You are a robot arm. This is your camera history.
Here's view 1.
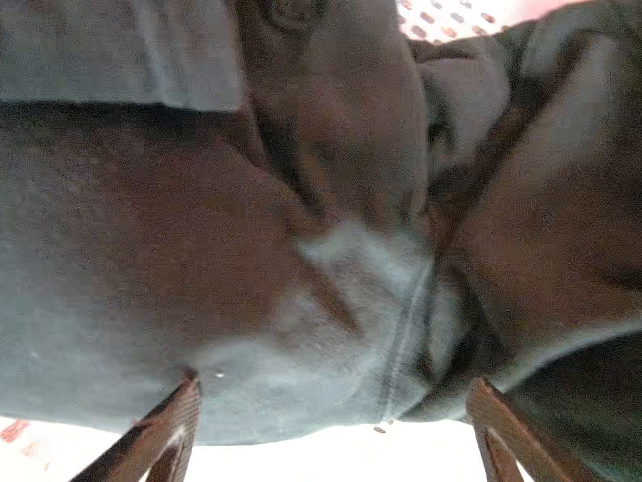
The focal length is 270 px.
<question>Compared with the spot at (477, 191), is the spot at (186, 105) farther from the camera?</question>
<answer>No</answer>
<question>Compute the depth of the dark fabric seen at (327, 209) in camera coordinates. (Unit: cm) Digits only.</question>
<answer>12.3</answer>
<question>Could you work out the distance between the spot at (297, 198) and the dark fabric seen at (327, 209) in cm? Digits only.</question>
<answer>1.4</answer>
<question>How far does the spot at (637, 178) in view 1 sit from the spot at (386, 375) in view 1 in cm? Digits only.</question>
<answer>12.8</answer>
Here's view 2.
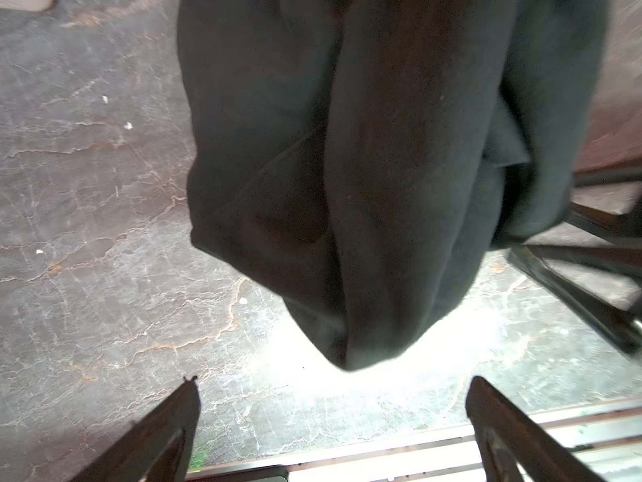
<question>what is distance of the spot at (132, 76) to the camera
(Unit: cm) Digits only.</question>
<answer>25.4</answer>
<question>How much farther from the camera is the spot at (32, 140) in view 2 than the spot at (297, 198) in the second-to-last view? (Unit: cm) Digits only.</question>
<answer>13.6</answer>
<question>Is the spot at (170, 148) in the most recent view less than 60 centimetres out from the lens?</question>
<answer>Yes</answer>
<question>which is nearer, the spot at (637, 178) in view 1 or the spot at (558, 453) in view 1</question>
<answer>spot at (558, 453) in view 1</answer>
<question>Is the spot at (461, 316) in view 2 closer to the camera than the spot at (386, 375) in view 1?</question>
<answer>No</answer>
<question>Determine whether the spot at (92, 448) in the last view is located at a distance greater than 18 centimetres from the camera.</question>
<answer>Yes</answer>
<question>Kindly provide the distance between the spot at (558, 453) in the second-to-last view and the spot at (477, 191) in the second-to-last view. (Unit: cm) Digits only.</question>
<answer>9.7</answer>
